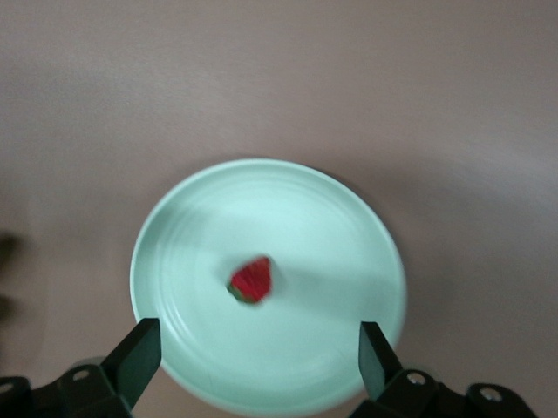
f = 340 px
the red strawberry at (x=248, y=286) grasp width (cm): 3.6
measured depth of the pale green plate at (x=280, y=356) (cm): 27.4
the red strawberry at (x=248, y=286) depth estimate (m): 0.238
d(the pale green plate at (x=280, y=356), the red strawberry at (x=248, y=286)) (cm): 7.8
